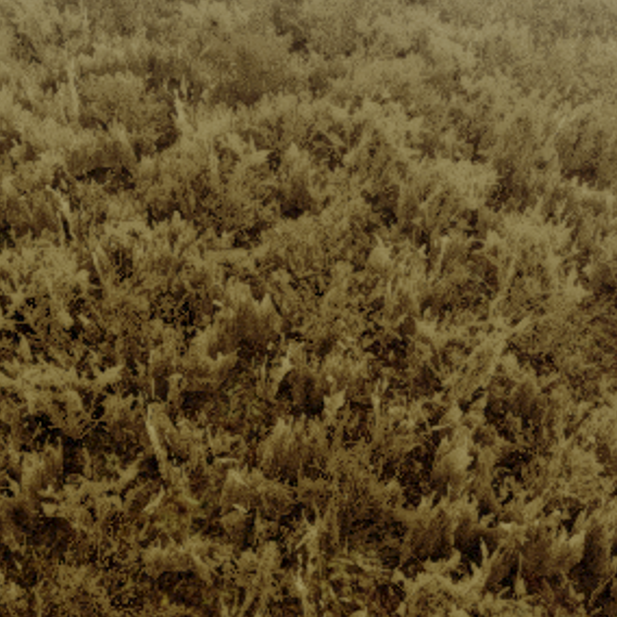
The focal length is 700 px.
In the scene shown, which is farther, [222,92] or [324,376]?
[222,92]

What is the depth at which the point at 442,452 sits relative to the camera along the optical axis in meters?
3.29

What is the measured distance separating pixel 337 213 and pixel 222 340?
111cm

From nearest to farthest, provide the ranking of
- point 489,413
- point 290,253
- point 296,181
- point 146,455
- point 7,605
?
point 7,605 → point 146,455 → point 489,413 → point 290,253 → point 296,181

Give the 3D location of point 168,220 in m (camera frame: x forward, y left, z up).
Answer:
(3.99, 0.83, 0.53)

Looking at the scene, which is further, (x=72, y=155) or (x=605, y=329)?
(x=72, y=155)

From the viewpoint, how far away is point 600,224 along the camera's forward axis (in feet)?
14.7

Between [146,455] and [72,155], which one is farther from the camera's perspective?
[72,155]

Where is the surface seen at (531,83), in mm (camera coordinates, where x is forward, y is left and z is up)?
(5181, -1642, 1700)

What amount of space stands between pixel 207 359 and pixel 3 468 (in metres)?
1.02

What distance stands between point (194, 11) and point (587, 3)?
382 centimetres

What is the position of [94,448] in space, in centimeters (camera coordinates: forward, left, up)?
(328, 101, -63)

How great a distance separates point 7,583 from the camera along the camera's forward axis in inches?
112

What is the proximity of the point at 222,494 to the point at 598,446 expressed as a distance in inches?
65.8

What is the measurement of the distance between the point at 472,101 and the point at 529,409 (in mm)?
2701

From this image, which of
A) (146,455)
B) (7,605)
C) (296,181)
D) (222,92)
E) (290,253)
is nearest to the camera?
(7,605)

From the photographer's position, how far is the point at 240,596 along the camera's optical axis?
9.63ft

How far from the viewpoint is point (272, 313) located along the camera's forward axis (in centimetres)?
361

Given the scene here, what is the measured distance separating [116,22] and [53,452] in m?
4.39

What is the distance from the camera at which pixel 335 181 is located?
4.52m

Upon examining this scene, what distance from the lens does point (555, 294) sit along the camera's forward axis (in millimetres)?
3703

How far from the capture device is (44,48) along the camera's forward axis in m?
5.49

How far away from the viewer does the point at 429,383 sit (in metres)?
3.74
